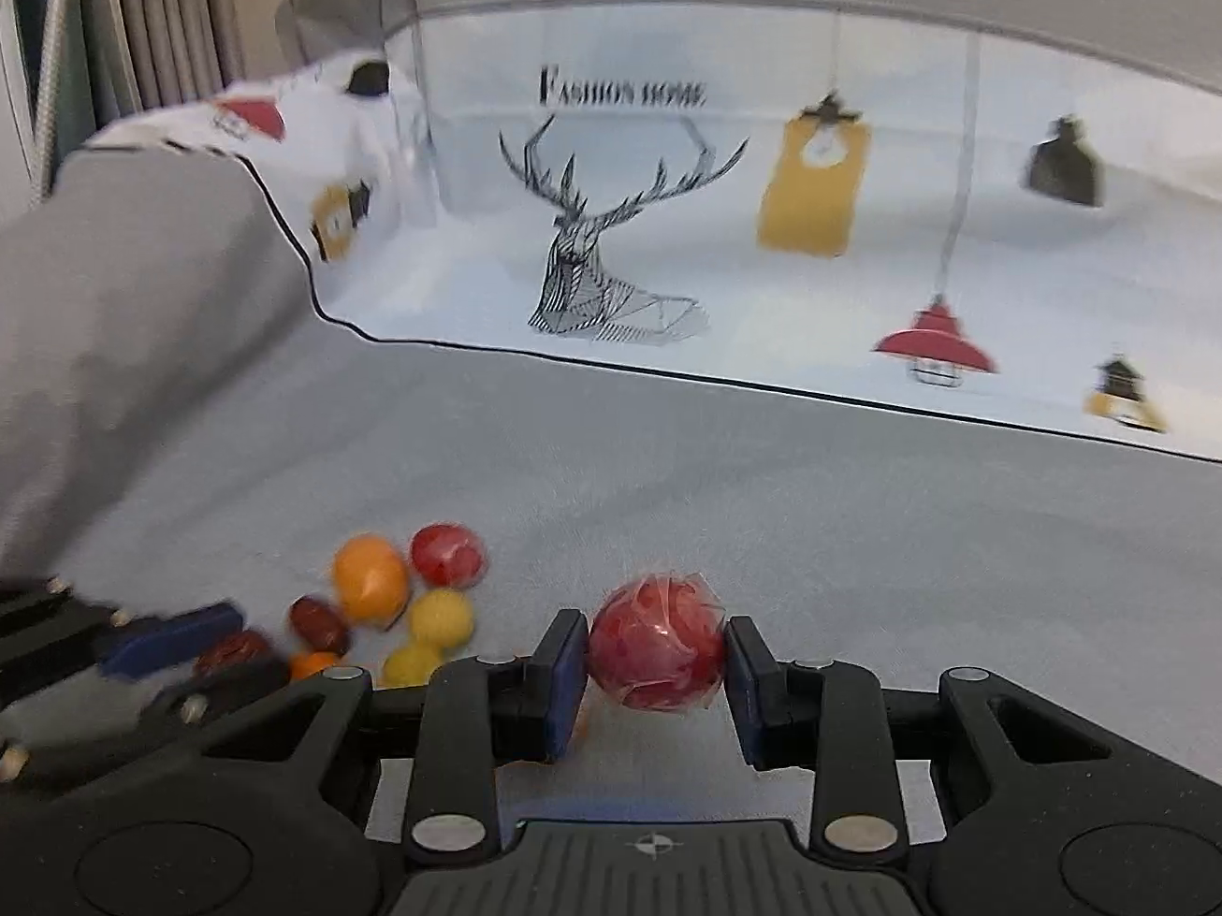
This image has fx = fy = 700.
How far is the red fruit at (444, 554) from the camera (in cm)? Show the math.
True size ≈ 3.6 cm
Opposite edges: (410, 552), (488, 558)
Size in pixels = √((488 - 410)² + (558 - 552)²) = 78 px
Depth = focal length · true size / size in pixels = 700 · 3.6 / 78 = 32.3 cm
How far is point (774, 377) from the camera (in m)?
0.421
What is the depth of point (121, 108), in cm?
56.6
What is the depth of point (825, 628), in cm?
28.5
